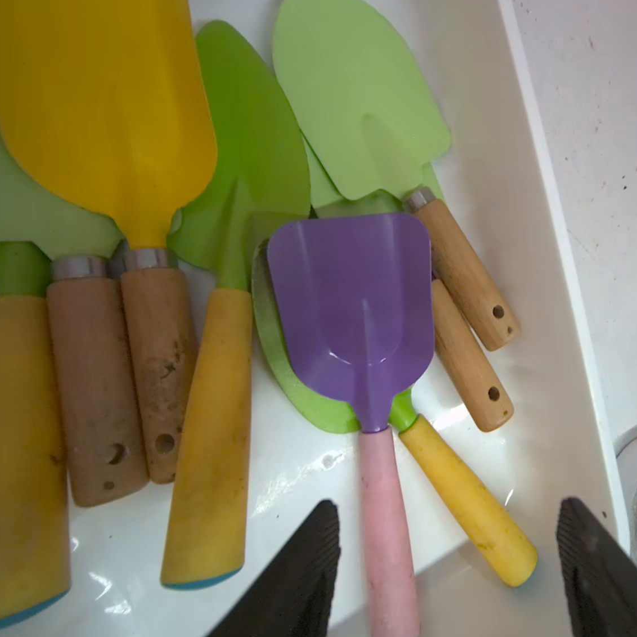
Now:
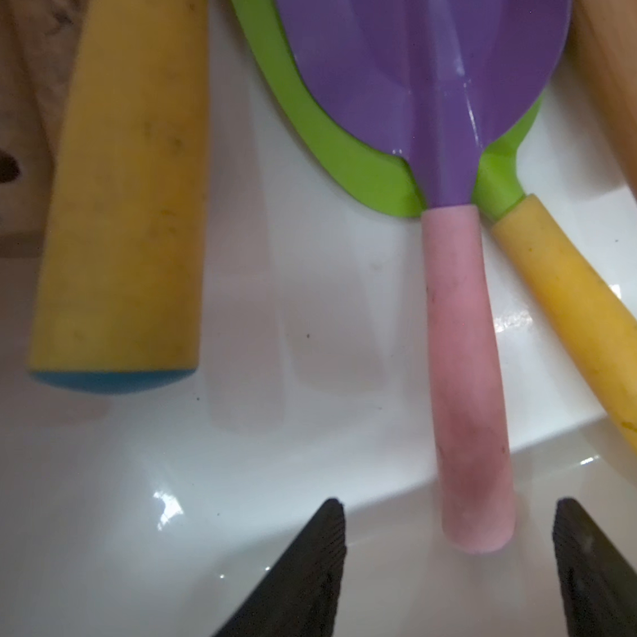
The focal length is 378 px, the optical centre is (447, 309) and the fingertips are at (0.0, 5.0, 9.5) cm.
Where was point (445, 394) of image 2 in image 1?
[375, 546]
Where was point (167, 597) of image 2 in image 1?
out of view
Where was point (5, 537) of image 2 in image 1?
out of view
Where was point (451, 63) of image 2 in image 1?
[377, 359]
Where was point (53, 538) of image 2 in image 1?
out of view
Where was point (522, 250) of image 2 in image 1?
[417, 449]
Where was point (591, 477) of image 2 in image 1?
[466, 581]
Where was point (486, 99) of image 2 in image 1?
[395, 371]
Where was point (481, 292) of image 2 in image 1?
[395, 479]
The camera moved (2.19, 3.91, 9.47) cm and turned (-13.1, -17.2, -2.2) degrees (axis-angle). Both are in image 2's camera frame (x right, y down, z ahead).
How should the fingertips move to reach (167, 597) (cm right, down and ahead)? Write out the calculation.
In image 1: out of view, so can't triangulate
Depth by eye ≈ 12.3 cm
Right of the camera ≈ -9.2 cm
Down from the camera ≈ 8.8 cm
From the fingertips = (right, down, depth) - fingertips = (-9.2, 8.8, 12.3) - (0.0, 5.0, 9.5) = (-9.2, 3.8, 2.8) cm
Would closing now pinch that exact spot? no
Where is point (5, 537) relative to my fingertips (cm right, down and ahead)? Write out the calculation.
In image 1: out of view, so can't triangulate
Depth by eye ≈ 10.1 cm
Right of the camera ≈ -11.9 cm
Down from the camera ≈ 5.7 cm
From the fingertips = (right, down, depth) - fingertips = (-11.9, 5.7, 10.1) - (0.0, 5.0, 9.5) = (-11.9, 0.7, 0.6) cm
Would closing now pinch that exact spot? no
